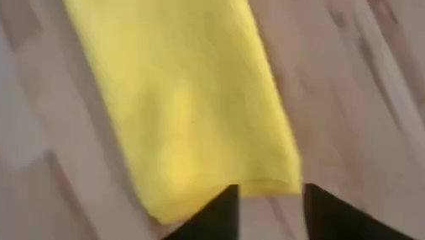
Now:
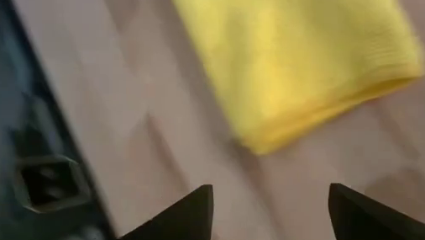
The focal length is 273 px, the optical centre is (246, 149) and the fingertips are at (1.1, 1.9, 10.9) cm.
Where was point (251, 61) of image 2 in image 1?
[163, 145]
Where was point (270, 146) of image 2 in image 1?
[174, 219]
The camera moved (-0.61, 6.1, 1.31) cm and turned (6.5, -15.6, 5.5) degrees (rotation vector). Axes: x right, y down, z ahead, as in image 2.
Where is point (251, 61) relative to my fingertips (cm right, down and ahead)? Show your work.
Match in image 1: (163, 145)
Lens distortion: small
Corrected for the turn = (163, 145) rotated by (-6.5, 15.6, -5.5) degrees = (241, 180)
Parallax in y = 180 − 61 = 119 px
Pixels from centre = 180 − 149 = 31 px
Depth = (focal length × move down − pixels from centre × move ahead) / parallax = (273 × 6.1 − 31 × 1.31) / 119 = (1665.3 − 40.61) / 119 = 1624.69 / 119 = 13.7 cm
Right of the camera = (x − centre x) × depth / focal length = (251 − 246) × 13.7 / 273 = 0.3 cm
Down from the camera = (y − centre y) × depth / focal length = (61 − 149) × 13.7 / 273 = -4.4 cm
Offset = (right, down, depth) − fingertips = (0.3, -4.4, 13.7) − (1.1, 1.9, 10.9) = (-0.8, -6.3, 2.8) cm
Between the fingers? no
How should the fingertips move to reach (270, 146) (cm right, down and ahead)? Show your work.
Match in image 1: (174, 219)
Lens distortion: small
Corrected for the turn = (174, 219) rotated by (-6.5, 15.6, -5.5) degrees = (257, 254)
Parallax in y = 254 − 146 = 108 px
Pixels from centre = 254 − 149 = 105 px
Depth = (focal length × move down − pixels from centre × move ahead) / parallax = (273 × 6.1 − 105 × 1.31) / 108 = (1665.3 − 137.55) / 108 = 1527.75 / 108 = 14.1 cm
Right of the camera = (x − centre x) × depth / focal length = (270 − 246) × 14.1 / 273 = 1.2 cm
Down from the camera = (y − centre y) × depth / focal length = (146 − 149) × 14.1 / 273 = -0.2 cm
Offset = (right, down, depth) − fingertips = (1.2, -0.2, 14.1) − (1.1, 1.9, 10.9) = (0.1, -2.1, 3.2) cm
Between the fingers? no
